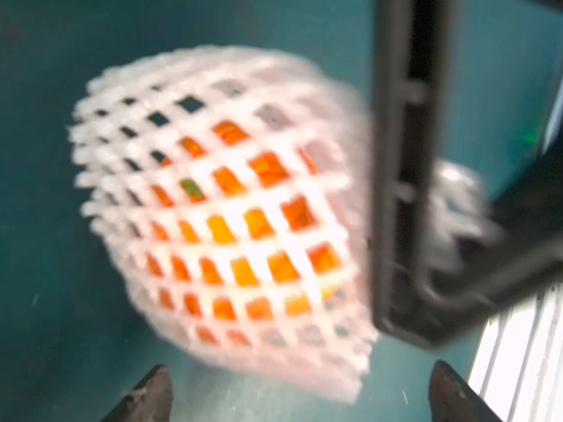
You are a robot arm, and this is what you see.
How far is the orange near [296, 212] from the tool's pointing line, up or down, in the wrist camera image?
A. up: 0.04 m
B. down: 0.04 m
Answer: A
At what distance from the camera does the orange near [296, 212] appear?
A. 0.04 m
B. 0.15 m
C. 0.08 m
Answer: C
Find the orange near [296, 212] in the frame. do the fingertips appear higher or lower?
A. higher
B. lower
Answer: B
